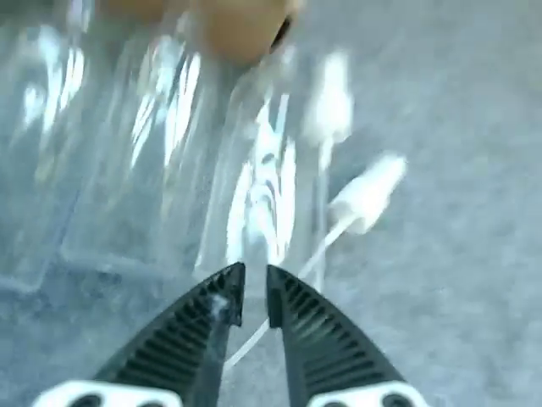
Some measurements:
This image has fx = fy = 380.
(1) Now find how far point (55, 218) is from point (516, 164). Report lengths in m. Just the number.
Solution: 0.254
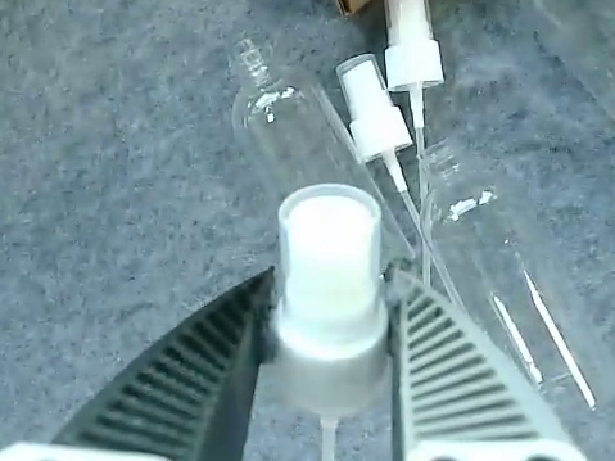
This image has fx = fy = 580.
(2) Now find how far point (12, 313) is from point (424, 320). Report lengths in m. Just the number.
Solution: 0.243
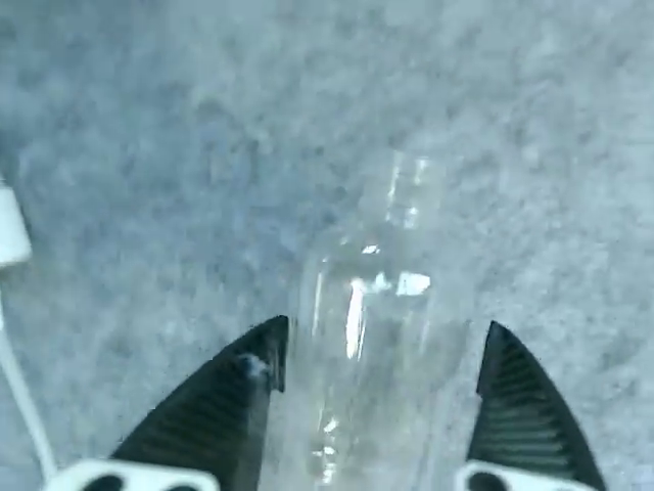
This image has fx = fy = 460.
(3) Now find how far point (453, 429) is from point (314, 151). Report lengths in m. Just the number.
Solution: 0.091
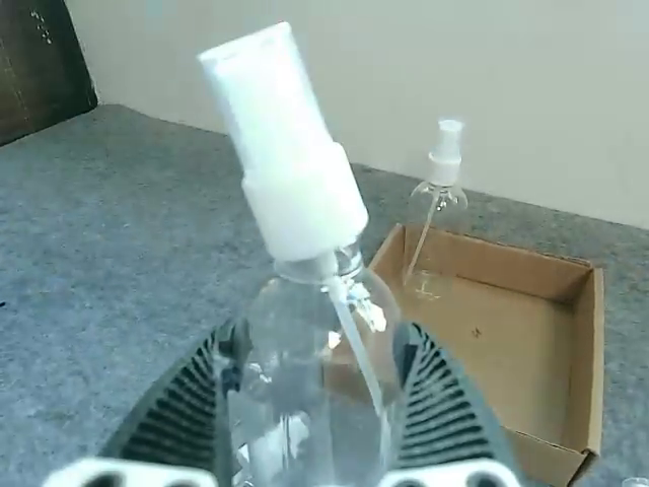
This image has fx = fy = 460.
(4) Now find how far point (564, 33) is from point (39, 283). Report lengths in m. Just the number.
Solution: 0.493
